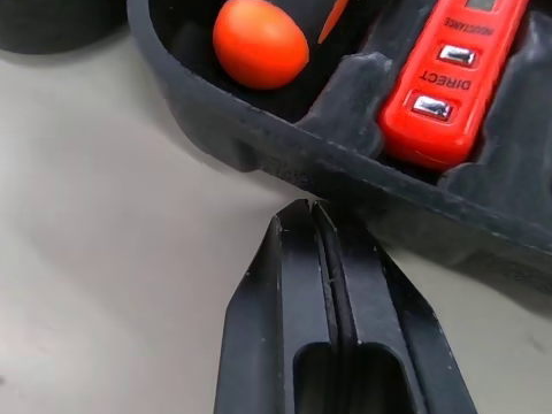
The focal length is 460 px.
How far away from the viewer does pixel 221,59 sit?
A. 4 in
B. 1 in
C. 2 in
A
Depth of pixel 293,29 from the viewer?
A. 4 in
B. 2 in
A
From this vantage point, how far off is pixel 404,93?
A. 4 in
B. 6 in
A
Depth of pixel 459,87 from the viewer? No need to be exact.
3 in
